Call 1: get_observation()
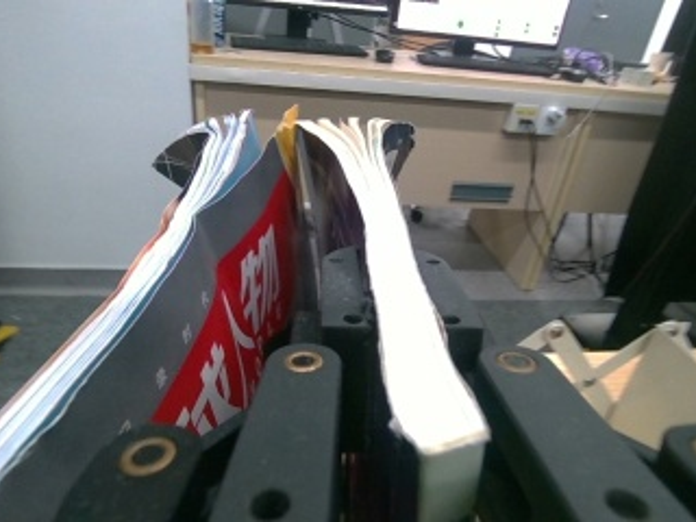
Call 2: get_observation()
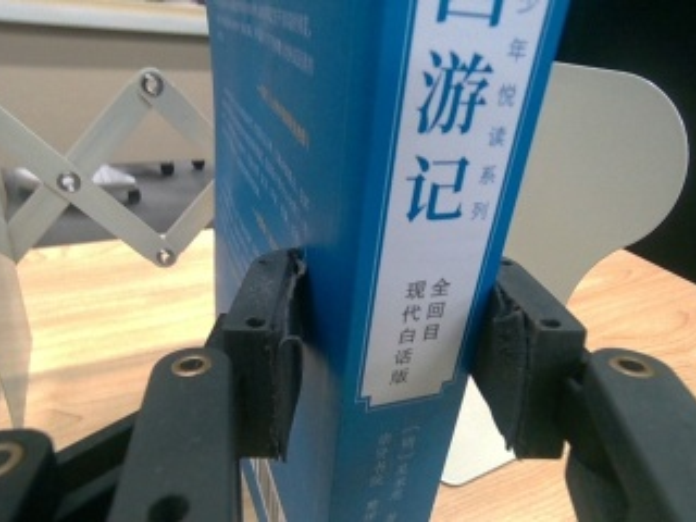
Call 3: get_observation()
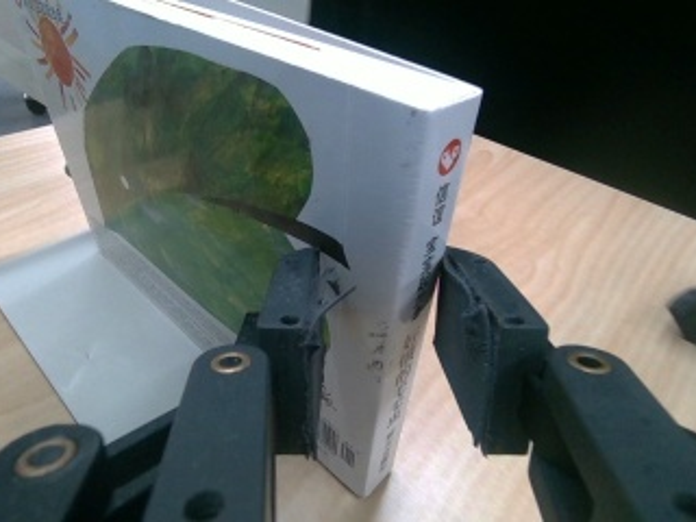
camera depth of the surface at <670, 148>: 0.58 m
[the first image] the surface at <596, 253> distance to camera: 2.08 m
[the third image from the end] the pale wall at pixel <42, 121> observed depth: 1.27 m
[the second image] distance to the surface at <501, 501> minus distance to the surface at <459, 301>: 0.13 m
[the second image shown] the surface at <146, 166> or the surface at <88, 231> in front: the surface at <88, 231>
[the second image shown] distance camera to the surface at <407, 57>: 0.06 m
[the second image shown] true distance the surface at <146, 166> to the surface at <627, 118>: 2.27 m
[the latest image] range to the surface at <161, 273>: 0.19 m
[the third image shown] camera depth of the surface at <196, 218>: 0.14 m
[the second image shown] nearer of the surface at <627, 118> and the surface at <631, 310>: the surface at <627, 118>
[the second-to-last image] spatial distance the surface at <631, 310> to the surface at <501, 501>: 0.23 m
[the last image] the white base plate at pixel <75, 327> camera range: 0.20 m
